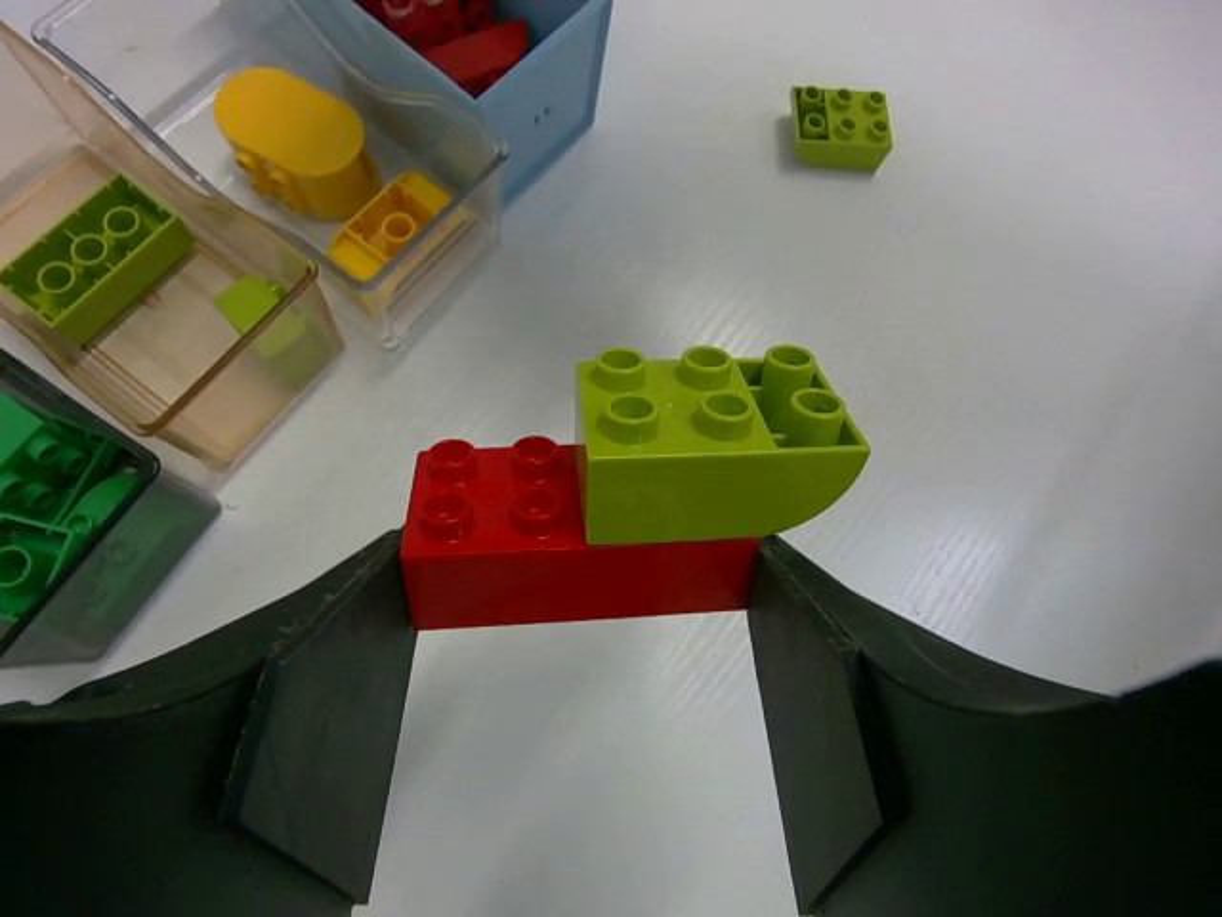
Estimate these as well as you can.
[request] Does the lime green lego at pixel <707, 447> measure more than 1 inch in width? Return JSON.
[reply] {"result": true}
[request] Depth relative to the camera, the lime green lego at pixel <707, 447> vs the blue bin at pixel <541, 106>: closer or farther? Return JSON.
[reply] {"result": "closer"}
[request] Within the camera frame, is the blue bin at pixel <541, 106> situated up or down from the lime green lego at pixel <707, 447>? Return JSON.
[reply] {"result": "up"}
